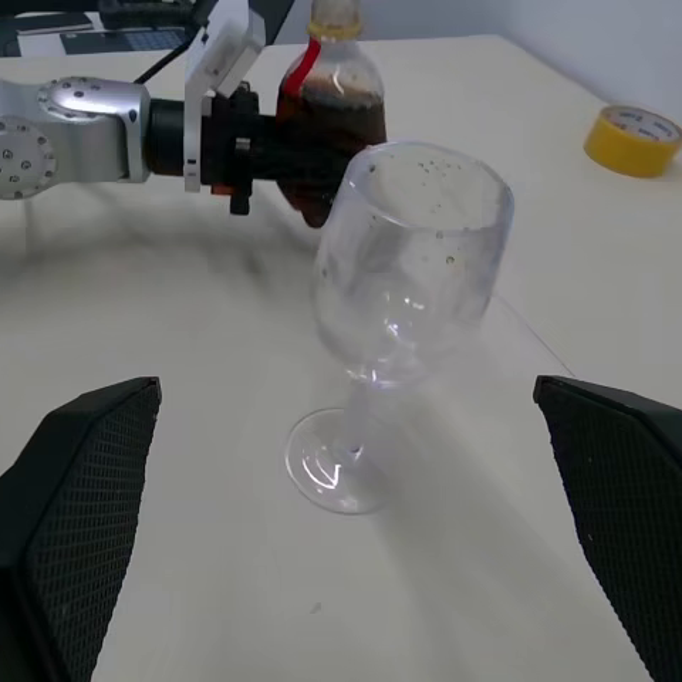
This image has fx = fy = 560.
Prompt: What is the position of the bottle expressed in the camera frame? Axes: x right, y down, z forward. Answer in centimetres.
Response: 2.6, -15.0, 34.0

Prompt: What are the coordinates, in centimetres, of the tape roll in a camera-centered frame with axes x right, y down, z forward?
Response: 36.8, -21.1, 59.6

